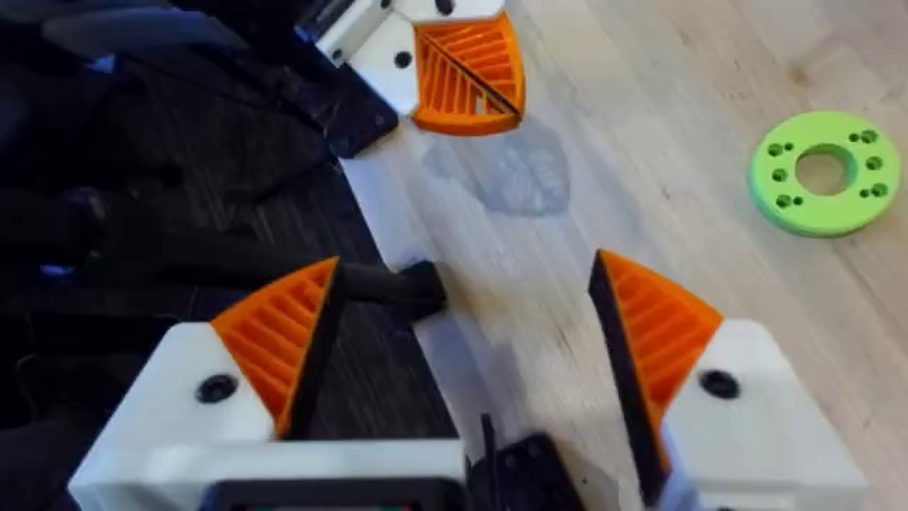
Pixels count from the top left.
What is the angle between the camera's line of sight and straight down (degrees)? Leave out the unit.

20

